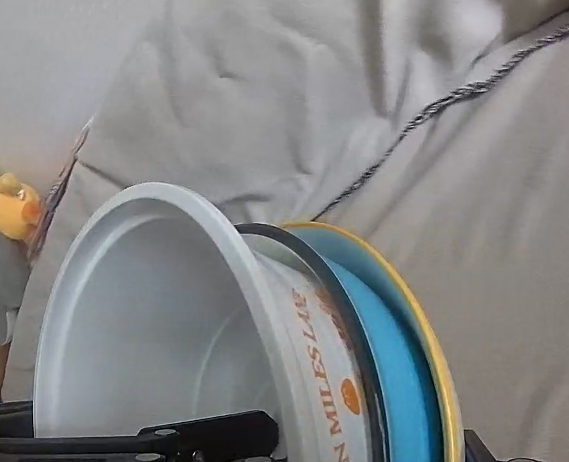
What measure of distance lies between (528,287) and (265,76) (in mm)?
322

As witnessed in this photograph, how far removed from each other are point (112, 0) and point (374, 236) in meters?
0.551

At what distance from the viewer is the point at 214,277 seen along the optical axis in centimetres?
16.0

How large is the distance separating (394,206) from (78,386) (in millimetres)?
302

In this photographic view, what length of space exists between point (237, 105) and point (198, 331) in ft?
1.196

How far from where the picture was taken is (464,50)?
38.7 centimetres

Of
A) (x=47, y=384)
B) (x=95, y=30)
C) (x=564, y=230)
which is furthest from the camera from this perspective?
(x=95, y=30)

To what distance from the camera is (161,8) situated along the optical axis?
436mm

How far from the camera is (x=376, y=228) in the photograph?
403 mm

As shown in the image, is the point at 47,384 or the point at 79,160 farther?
the point at 79,160

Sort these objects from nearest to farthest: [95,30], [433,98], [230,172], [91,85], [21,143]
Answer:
[433,98]
[230,172]
[95,30]
[91,85]
[21,143]

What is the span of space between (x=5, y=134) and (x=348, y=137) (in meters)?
0.722

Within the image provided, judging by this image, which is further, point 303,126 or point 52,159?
point 52,159

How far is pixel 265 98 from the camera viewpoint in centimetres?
48.2

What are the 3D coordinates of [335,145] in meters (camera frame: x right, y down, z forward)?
(0.051, -0.090, 0.503)

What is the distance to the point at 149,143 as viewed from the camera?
0.551 m

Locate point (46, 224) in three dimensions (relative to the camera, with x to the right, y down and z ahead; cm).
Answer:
(-39.4, -2.6, 74.0)

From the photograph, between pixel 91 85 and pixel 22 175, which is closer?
pixel 91 85

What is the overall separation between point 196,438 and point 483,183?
0.269m

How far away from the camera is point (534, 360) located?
228 millimetres

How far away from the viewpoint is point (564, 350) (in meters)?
0.215

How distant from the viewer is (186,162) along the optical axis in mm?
561

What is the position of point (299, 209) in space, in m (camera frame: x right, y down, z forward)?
(0.016, -0.024, 0.551)
